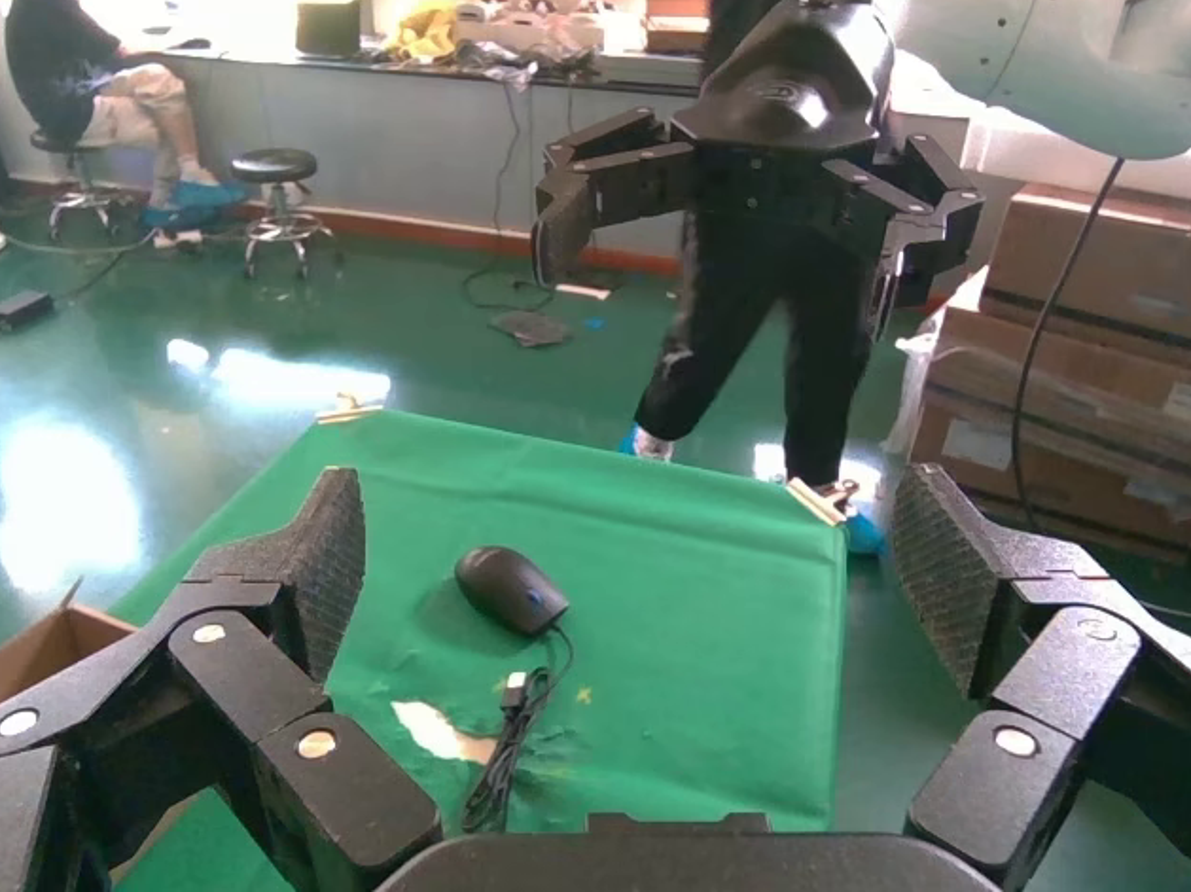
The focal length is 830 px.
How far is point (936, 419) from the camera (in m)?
1.877
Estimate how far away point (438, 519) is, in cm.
82.6
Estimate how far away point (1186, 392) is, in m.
1.583
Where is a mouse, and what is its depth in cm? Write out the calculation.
Position in the image: (510, 586)
Edges: (468, 553), (552, 627)
Size in pixels = √((552 - 468)² + (627 - 553)²) = 112 px
Actual size ≈ 10.1 cm
Distance = focal length · actual size / size in pixels = 830 · 10.1 / 112 = 74.8 cm
